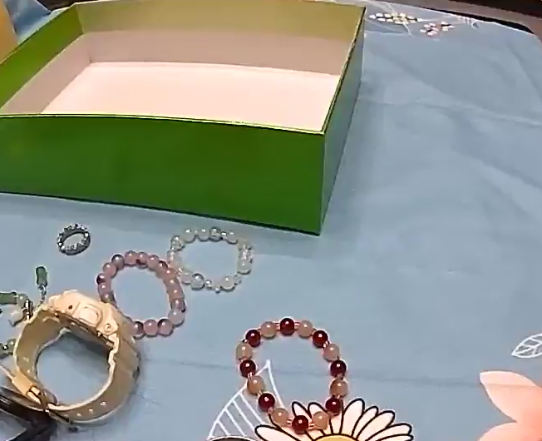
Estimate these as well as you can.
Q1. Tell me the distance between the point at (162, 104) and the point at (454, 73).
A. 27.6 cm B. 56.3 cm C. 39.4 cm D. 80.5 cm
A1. A. 27.6 cm

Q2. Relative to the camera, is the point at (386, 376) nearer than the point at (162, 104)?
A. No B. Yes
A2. B. Yes

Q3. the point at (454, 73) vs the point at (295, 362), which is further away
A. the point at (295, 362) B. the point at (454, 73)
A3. B. the point at (454, 73)

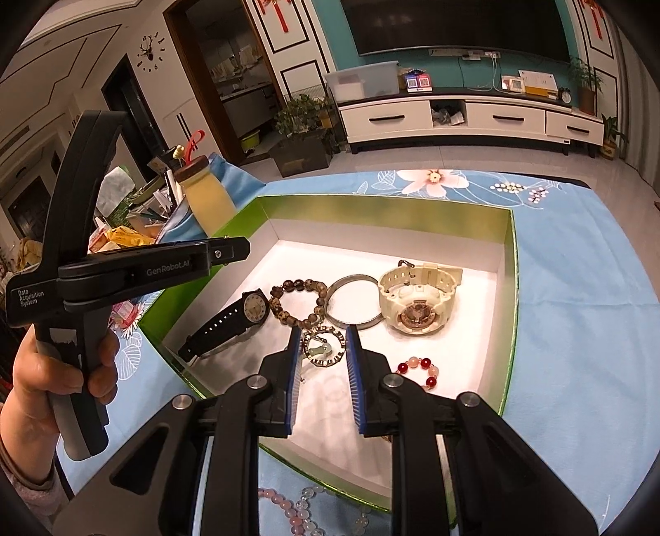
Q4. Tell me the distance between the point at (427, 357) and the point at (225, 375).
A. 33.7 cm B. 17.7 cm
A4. B. 17.7 cm

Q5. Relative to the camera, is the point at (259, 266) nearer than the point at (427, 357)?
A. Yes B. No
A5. B. No

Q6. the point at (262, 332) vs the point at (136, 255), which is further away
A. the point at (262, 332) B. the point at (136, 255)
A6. A. the point at (262, 332)

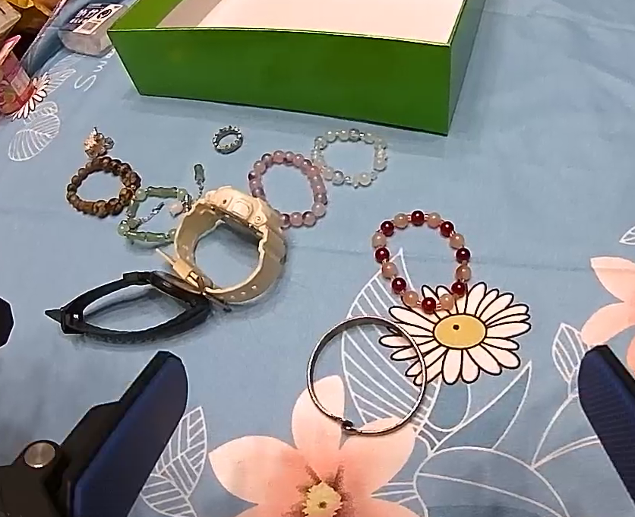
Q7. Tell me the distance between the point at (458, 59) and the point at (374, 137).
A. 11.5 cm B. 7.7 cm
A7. B. 7.7 cm

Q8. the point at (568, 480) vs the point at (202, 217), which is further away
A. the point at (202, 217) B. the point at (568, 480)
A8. A. the point at (202, 217)

